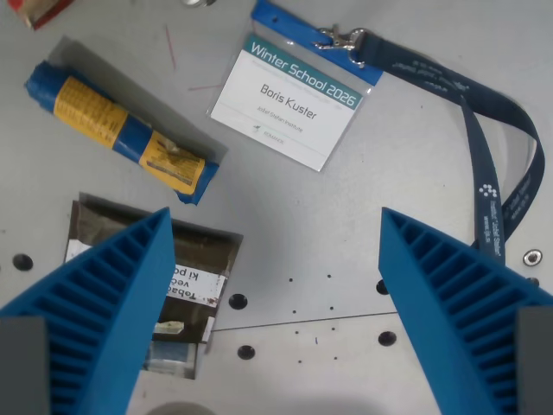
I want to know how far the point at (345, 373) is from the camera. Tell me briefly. Roughly 533 mm from the viewpoint.
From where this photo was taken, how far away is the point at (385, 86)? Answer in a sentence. It's 414 mm away.
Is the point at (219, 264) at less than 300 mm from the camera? no
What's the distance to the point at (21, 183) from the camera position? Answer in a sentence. Its depth is about 442 mm.
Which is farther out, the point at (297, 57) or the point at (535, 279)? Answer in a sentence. The point at (535, 279) is deeper.
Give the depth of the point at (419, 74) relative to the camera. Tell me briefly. Close to 403 mm.
